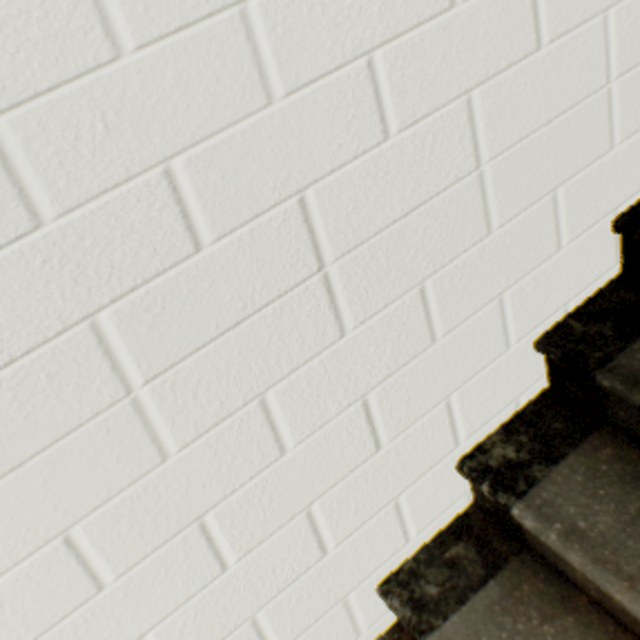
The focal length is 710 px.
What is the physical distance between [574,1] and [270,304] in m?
0.86

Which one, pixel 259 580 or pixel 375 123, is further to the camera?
pixel 259 580

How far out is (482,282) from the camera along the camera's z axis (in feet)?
5.21

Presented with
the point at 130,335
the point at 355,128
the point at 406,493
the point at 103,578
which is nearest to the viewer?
the point at 130,335

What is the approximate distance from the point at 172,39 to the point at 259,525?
3.16ft

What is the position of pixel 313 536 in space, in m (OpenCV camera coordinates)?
(-0.02, 0.45, 1.61)

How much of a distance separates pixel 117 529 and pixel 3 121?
74cm

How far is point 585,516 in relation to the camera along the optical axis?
163 centimetres

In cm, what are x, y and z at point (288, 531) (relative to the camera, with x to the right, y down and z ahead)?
(-7, 42, 155)

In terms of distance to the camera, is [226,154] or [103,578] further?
[103,578]

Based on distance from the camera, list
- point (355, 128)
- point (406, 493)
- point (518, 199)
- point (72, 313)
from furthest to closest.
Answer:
point (406, 493) > point (518, 199) > point (355, 128) > point (72, 313)

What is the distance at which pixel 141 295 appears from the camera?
43.5 inches

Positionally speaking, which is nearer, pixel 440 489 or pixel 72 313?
pixel 72 313

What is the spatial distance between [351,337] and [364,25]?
0.59 m

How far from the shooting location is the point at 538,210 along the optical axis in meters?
1.60

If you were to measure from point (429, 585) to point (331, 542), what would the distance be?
0.30 metres

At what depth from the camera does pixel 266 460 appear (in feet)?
4.68

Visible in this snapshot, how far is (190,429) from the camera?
4.20ft

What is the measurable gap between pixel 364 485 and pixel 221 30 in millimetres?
1036

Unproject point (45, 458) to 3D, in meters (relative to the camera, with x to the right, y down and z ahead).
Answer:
(-0.43, 0.21, 1.13)

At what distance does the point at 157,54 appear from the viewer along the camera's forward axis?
3.11ft

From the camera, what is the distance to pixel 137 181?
1016 millimetres

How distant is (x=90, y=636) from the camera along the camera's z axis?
4.43 ft
